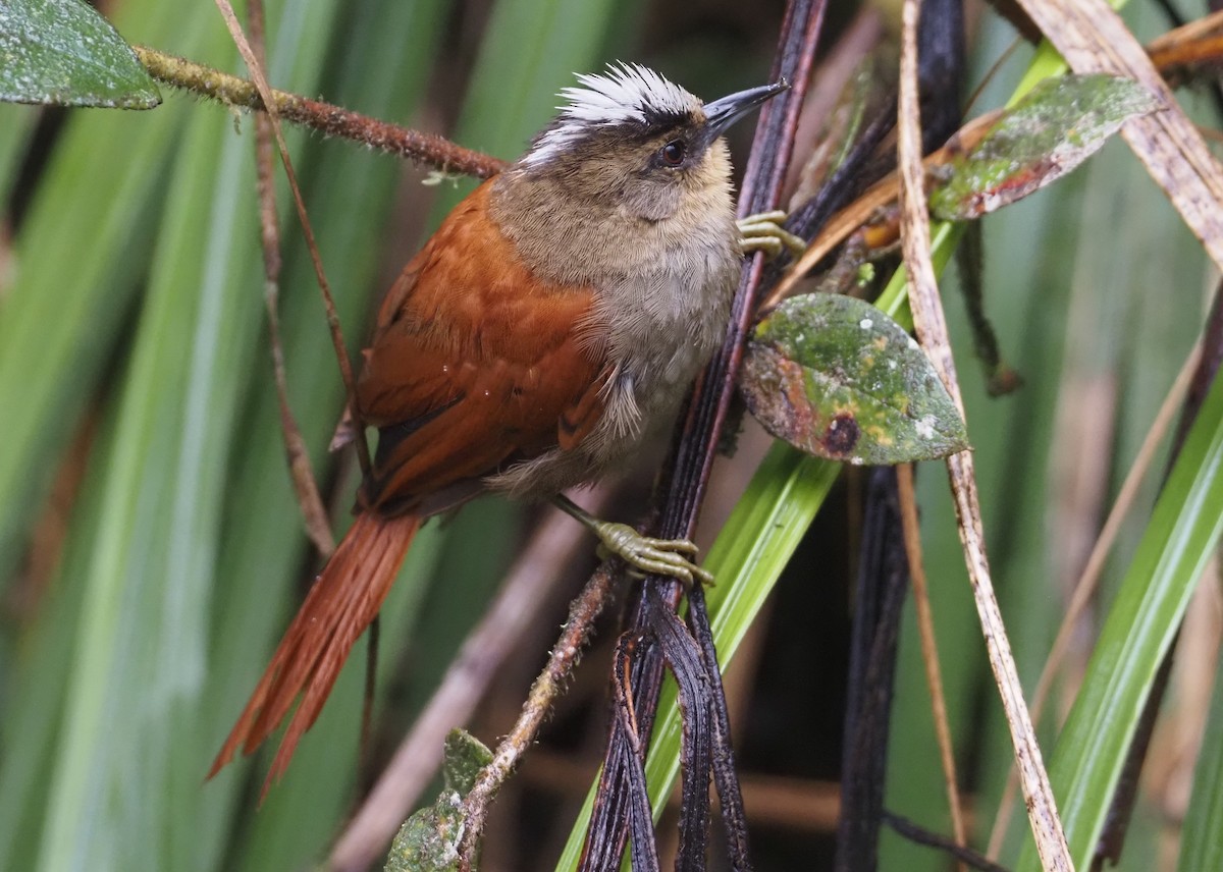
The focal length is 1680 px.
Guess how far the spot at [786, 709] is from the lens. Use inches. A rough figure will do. About 15 in.
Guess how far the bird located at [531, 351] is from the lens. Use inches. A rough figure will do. About 11 in.
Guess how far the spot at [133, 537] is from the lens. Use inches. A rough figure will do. About 11 in.
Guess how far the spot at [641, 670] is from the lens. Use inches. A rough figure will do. About 9 in.
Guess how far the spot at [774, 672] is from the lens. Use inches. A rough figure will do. About 15 in.
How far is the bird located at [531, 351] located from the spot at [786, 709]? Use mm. I get 131 mm.
